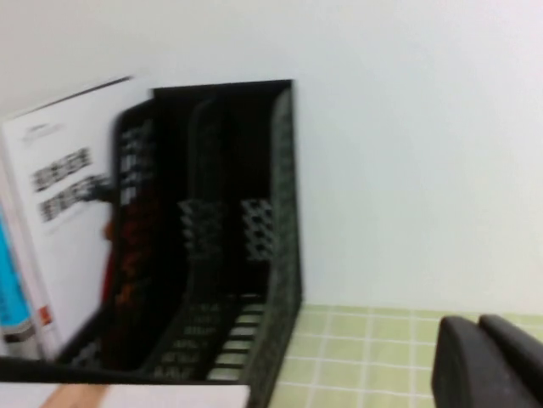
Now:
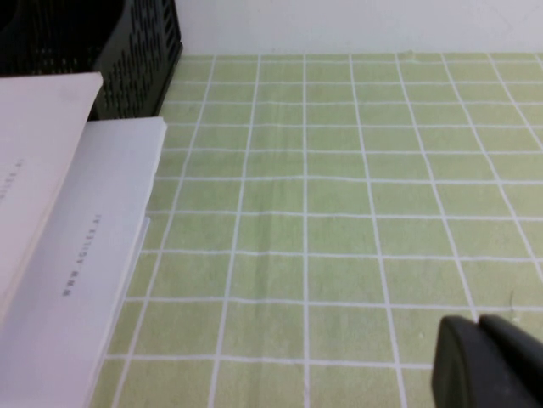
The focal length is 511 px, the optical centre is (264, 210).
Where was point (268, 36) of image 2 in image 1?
[378, 293]
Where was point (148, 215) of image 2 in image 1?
out of view
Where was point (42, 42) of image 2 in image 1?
[194, 302]
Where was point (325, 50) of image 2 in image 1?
[430, 307]
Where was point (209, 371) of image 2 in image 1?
out of view
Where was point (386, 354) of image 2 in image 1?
out of view
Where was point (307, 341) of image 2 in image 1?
out of view
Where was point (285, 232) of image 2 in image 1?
out of view
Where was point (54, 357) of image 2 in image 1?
out of view
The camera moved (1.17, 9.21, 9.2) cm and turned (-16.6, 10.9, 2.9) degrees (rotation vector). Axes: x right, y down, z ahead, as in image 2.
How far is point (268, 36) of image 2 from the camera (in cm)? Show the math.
Same point in image 1: (378, 293)
Lens distortion: small
Without the rotation = (378, 293) rotated by (16.6, -10.9, -2.9) degrees = (278, 140)
Disparity in y = 140 − 36 = 104 px
Pixels from centre = 140 − 210 = -70 px
Depth = (focal length × move down − pixels from centre × move ahead) ÷ disparity = (511 × 9.21 − (-70) × 9.2) ÷ 104 = (4706.31 − (-644)) ÷ 104 = 5350.31 ÷ 104 = 51.4 cm
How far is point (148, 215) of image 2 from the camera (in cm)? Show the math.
Same point in image 1: out of view, so can't triangulate
Estimated depth ≈ 35.3 cm
